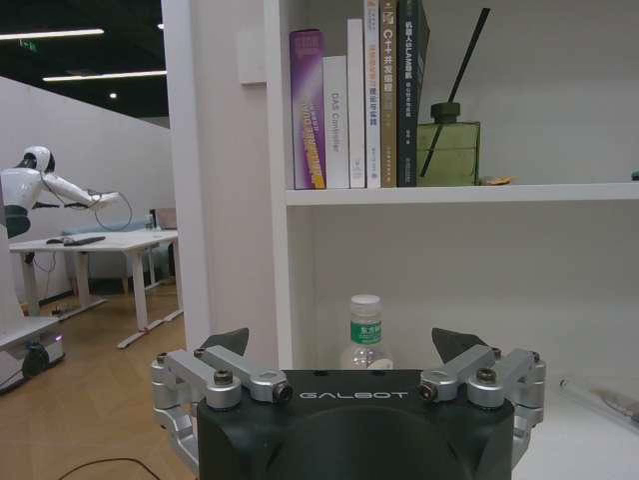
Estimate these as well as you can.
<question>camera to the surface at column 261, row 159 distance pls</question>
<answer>Around 71.4 centimetres.</answer>
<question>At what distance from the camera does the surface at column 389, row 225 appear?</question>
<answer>Depth: 69.8 centimetres.</answer>
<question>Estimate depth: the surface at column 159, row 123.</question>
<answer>Somewhere near 607.9 centimetres.</answer>
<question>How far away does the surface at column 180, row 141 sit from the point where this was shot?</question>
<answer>The camera is 72.0 centimetres from the surface at column 180, row 141.</answer>
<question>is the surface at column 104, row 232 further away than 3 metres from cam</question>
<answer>Yes.</answer>
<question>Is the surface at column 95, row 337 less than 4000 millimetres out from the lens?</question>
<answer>Yes.</answer>
